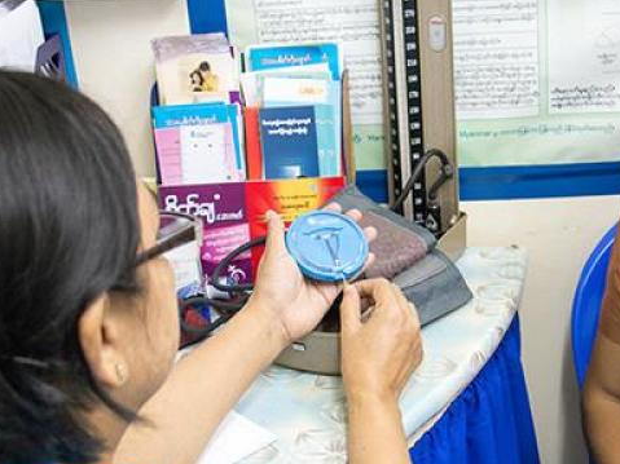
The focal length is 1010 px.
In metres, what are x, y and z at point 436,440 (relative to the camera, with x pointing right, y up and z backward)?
(0.15, -0.25, -1.22)

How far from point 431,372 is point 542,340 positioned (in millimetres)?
567

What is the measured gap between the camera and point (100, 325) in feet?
2.41

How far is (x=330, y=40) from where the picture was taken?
5.31ft

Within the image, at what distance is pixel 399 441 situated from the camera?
1.06m

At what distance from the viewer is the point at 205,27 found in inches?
64.9

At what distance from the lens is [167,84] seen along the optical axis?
5.19 ft

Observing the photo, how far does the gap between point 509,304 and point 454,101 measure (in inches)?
14.6

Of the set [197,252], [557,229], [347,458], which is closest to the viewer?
[347,458]

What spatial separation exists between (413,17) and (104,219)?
0.92 metres

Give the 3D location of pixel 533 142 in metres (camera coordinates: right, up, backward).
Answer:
(0.36, 0.15, -1.62)

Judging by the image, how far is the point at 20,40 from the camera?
1556 millimetres

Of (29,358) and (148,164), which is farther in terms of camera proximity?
(148,164)

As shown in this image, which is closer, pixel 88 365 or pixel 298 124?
pixel 88 365

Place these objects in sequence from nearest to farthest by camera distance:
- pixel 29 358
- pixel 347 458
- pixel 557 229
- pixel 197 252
pixel 29 358, pixel 347 458, pixel 197 252, pixel 557 229

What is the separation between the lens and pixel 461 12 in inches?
61.4

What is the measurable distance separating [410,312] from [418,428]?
0.46 feet

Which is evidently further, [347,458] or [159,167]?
[159,167]

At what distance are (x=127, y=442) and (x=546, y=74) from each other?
90 centimetres

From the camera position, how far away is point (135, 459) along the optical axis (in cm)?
104

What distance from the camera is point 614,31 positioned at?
5.01 feet

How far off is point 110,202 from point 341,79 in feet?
2.92

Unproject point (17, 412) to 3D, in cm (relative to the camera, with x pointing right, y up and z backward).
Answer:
(-20, -13, -71)
